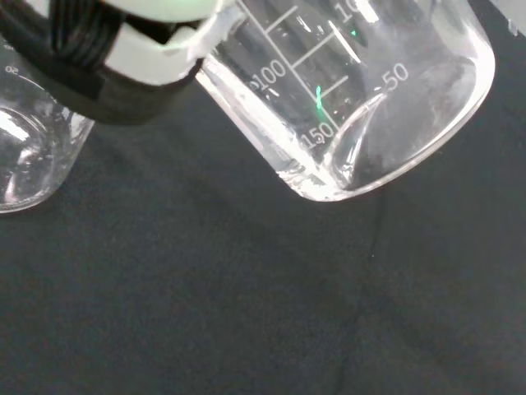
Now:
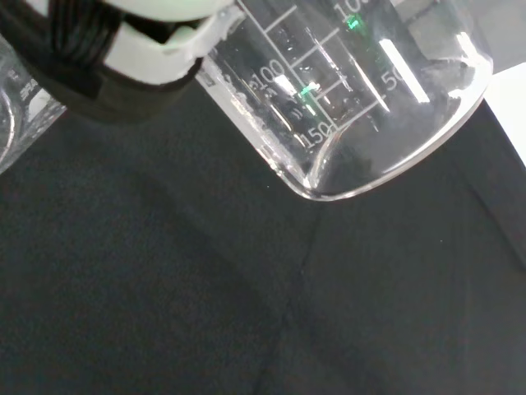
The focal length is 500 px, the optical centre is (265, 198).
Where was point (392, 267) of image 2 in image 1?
[476, 243]
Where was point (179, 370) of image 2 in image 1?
[255, 363]
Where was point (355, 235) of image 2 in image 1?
[427, 214]
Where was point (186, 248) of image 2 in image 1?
[245, 244]
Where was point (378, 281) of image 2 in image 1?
[461, 258]
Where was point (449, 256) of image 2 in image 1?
out of view
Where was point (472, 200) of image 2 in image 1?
out of view
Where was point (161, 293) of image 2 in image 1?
[226, 289]
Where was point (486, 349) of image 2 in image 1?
out of view
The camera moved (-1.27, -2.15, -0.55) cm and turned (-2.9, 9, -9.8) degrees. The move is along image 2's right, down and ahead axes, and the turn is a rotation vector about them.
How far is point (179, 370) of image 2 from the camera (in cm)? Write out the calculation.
Same point in image 1: (255, 363)
Lens distortion: small
With the camera's turn undone = (255, 363) rotated by (2.9, -9, 9.8) degrees = (150, 328)
Shift in y = 328 - 370 = -42 px
Pixels from centre = 328 - 198 = 130 px
Depth = (focal length * move down - pixels from centre * move ahead) / shift = (500 * (-2.15) - 130 * (-0.55)) / (-42) = (-1075 - (-71.5)) / (-42) = -1003.5 / (-42) = 23.9 cm
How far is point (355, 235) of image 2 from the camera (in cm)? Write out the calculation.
Same point in image 1: (427, 214)
Lens distortion: small
With the camera's turn undone = (427, 214) rotated by (2.9, -9, 9.8) degrees = (341, 208)
Shift in y = 208 - 235 = -27 px
Pixels from centre = 208 - 198 = 10 px
Depth = (focal length * move down - pixels from centre * move ahead) / shift = (500 * (-2.15) - 10 * (-0.55)) / (-27) = (-1075 - (-5.5)) / (-27) = -1069.5 / (-27) = 39.6 cm
